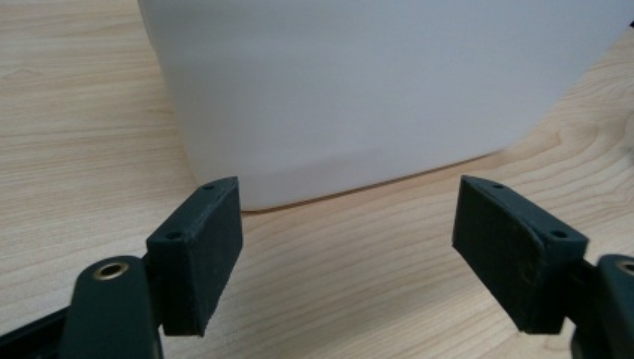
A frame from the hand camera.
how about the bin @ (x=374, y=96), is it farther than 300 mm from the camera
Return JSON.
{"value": false}
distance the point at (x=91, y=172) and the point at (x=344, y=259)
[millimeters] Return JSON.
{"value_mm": 157}
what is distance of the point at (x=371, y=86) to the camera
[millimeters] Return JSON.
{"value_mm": 127}
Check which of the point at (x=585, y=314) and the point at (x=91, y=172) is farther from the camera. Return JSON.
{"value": "point at (x=91, y=172)"}
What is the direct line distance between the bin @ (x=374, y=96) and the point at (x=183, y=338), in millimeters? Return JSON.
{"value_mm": 137}
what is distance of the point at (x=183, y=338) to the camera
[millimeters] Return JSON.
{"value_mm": 146}
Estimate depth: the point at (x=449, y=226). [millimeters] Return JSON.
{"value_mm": 205}
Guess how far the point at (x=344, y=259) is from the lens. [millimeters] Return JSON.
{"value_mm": 181}
